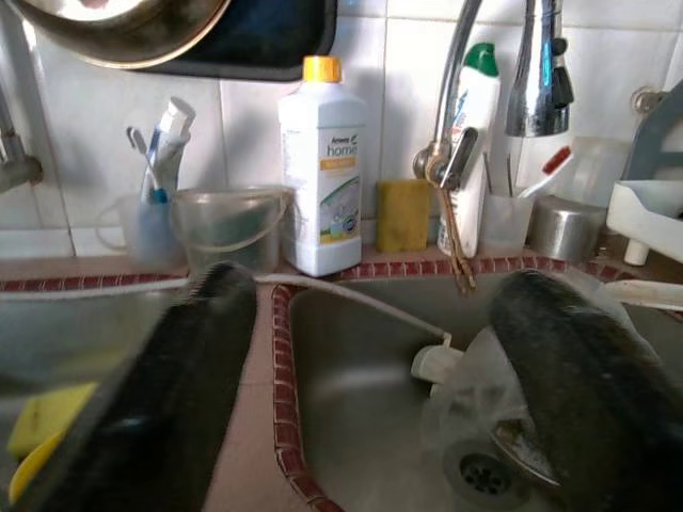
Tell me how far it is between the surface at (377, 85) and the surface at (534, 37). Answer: 208mm
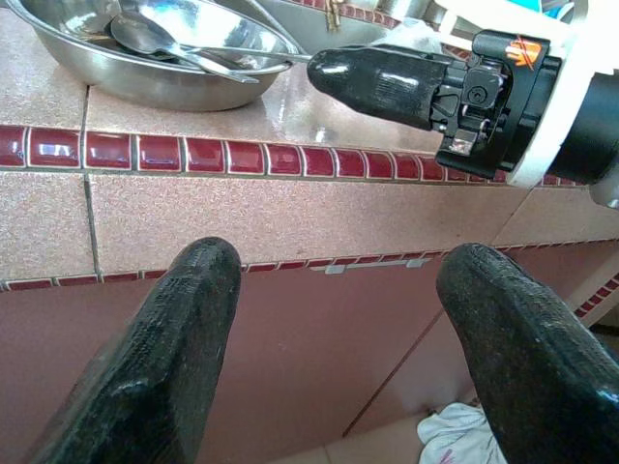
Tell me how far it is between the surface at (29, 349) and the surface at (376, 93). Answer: 302mm
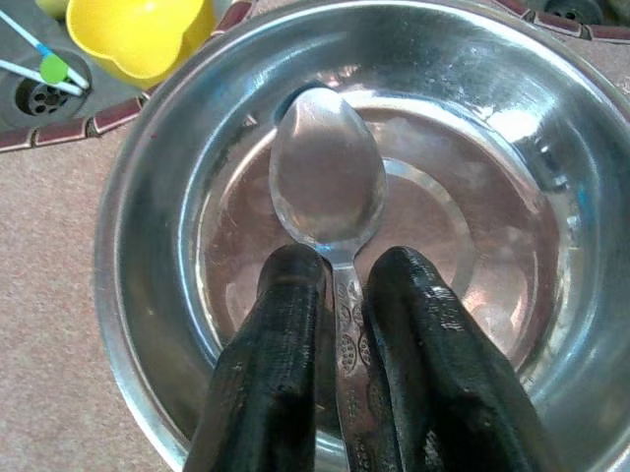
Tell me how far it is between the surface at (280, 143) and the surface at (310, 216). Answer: 27mm
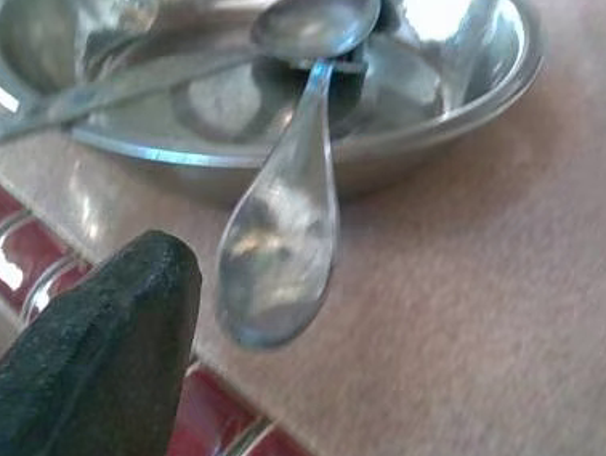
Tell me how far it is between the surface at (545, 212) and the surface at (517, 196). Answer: 8mm
